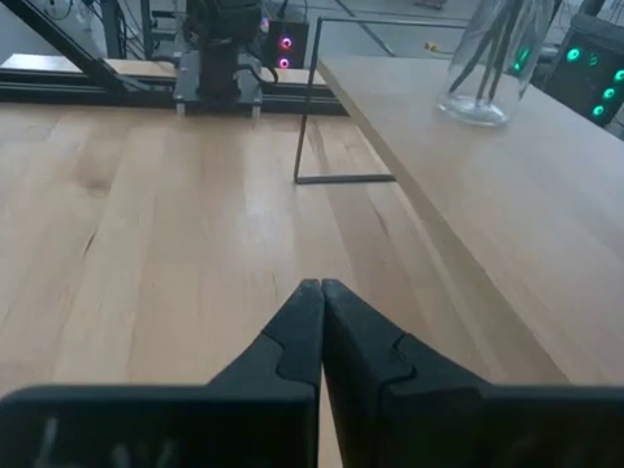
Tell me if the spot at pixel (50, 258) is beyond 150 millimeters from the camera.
Yes
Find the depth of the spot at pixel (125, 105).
Depth: 573 millimeters.
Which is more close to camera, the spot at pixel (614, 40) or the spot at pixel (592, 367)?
The spot at pixel (592, 367) is the nearer one.
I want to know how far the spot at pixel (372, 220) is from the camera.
That's 457 millimeters.
